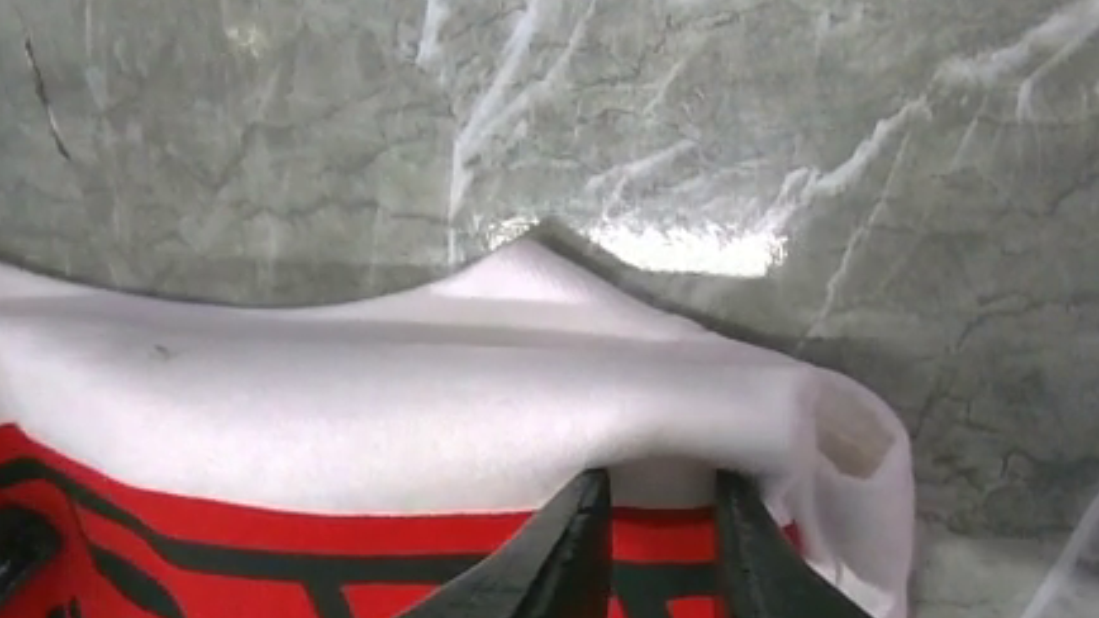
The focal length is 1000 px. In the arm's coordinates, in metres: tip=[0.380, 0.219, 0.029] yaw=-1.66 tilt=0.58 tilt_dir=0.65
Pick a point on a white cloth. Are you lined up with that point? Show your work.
White cloth: at (467, 391)
Going straight down, the gripper lands at: (672, 479)
Gap right in the picture ≈ -0.035 m
Gap up in the picture ≈ 0.009 m
Picture right, in the arm's axes = (cos(yaw), sin(yaw)) = (cos(-1.66), sin(-1.66)) = (-0.089, -0.996)
Picture up, in the arm's axes = (-sin(yaw), cos(yaw)) = (0.996, -0.089)
Move = gap right * picture right + gap up * picture up = -0.035 * (-0.089, -0.996) + 0.009 * (0.996, -0.089) = (0.012, 0.034) m
New position = tip + move = (0.380, 0.219) + (0.012, 0.034) = (0.392, 0.253) m
Distance to move = sqrt(0.012^2 + 0.034^2) = 0.036 m
Lined up (within 0.02 m)? 0.036 >= 0.02, so no
